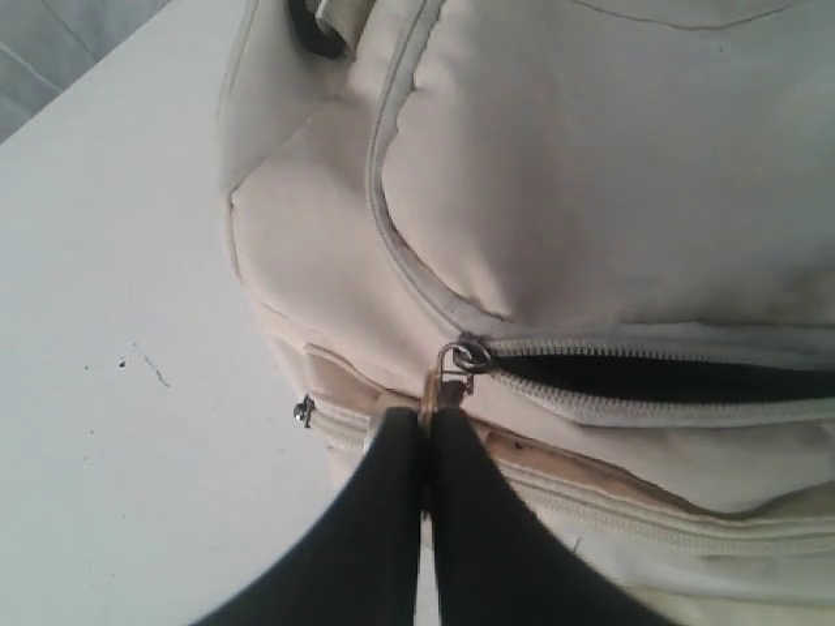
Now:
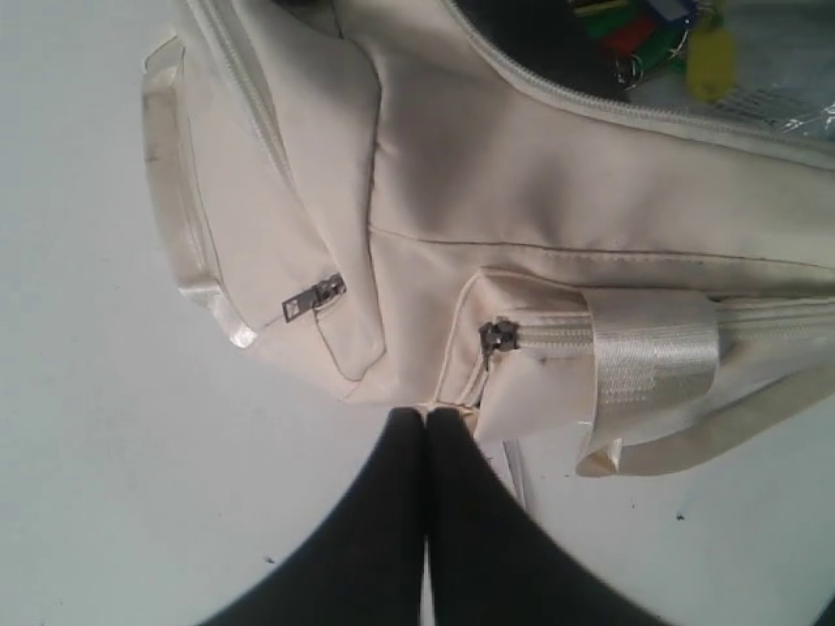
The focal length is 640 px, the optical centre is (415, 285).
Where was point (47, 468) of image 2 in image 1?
out of view
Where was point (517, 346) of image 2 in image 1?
moved
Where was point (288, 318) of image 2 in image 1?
hidden
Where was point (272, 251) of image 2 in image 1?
hidden
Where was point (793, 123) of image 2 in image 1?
out of view
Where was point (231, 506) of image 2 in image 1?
out of view
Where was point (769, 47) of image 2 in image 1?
out of view
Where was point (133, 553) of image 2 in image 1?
out of view
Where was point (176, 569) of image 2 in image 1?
out of view
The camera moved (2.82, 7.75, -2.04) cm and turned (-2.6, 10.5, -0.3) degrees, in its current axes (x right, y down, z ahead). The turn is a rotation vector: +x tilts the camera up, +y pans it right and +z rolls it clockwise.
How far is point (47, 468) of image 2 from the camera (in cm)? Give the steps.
Same point in image 1: out of view, so can't triangulate
Depth by eye ≈ 35.5 cm
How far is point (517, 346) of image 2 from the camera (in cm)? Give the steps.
Same point in image 1: it moved, so can't triangulate
Depth by eye ≈ 20.3 cm
